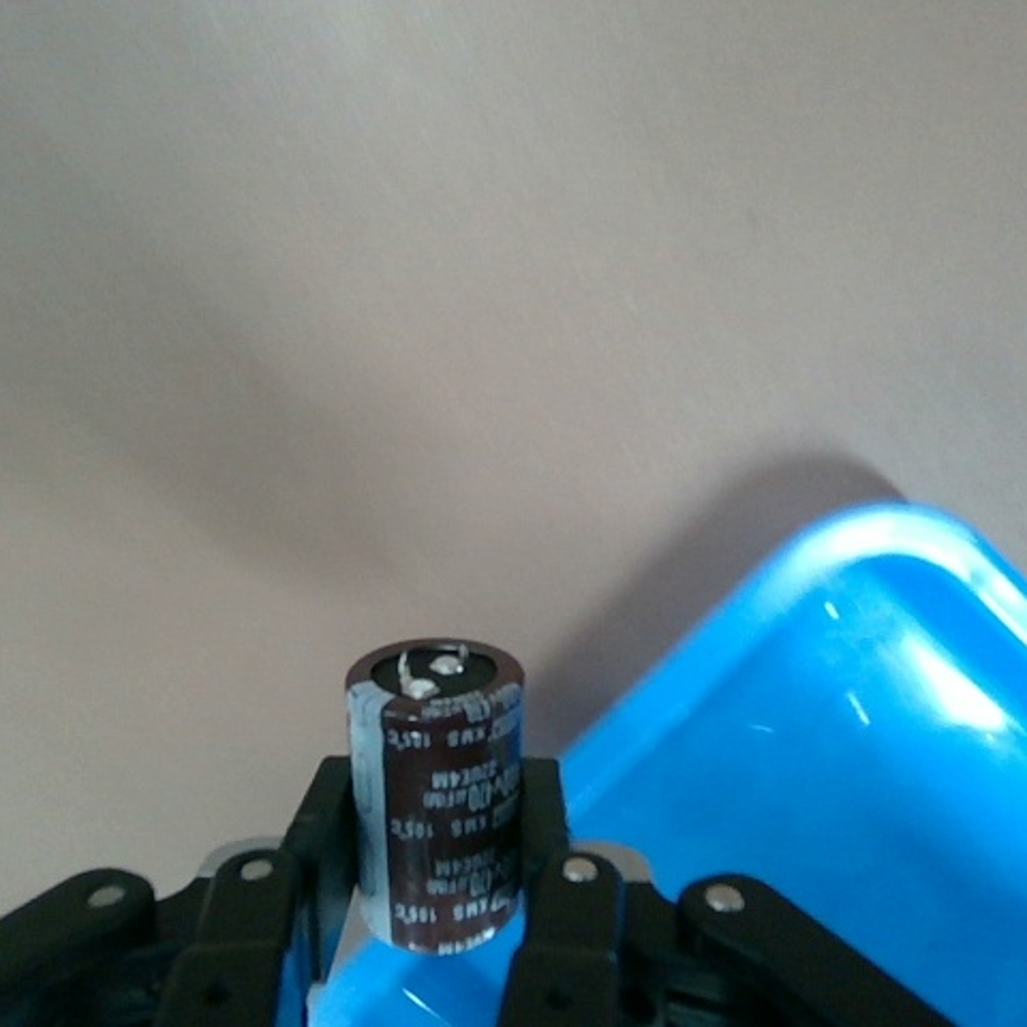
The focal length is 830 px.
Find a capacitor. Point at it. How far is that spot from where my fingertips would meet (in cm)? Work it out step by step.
Where the fingertips would meet: at (438, 836), depth ~ 16.4 cm
Capacitor: at (433, 704), depth ~ 13.1 cm
Ahead = object depth - fingertip depth = 13.1 - 16.4 = -3.3 cm
Right of the fingertips ~ 0.1 cm
Down from the fingertips ~ -3.3 cm
Distance = sqrt(ahead**2 + right**2 + down**2) = sqrt((-3.3)**2 + 0.1**2 + (-3.3)**2) = 4.7 cm
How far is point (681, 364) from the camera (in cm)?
23.5
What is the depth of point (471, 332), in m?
0.24
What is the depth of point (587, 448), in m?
0.24
